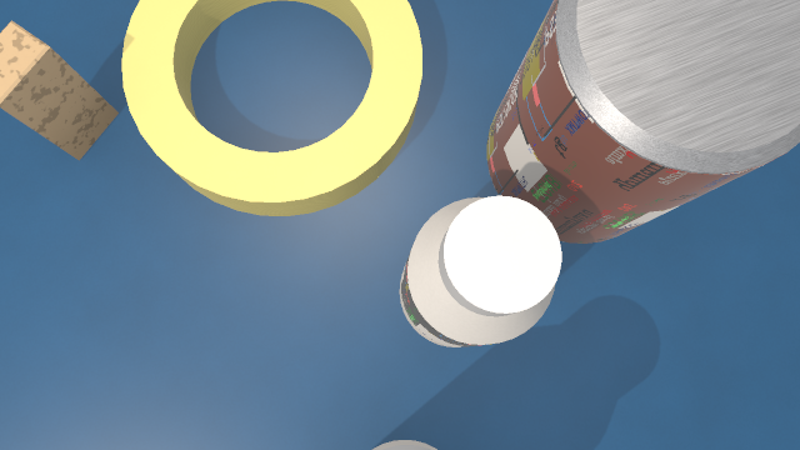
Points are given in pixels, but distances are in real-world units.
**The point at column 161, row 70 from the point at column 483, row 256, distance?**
roughly 15.3 cm

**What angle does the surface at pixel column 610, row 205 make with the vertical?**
roughly 0°

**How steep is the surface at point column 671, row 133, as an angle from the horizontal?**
roughly 0°

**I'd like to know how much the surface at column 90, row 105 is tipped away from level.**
roughly 90°

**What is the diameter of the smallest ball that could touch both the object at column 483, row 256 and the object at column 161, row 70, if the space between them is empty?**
roughly 3.3 cm

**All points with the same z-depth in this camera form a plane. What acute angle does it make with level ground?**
roughly 12°

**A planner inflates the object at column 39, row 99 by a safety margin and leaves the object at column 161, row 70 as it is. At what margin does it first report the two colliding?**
roughly 1.0 cm

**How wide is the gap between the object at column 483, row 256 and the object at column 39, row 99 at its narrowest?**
roughly 13.3 cm

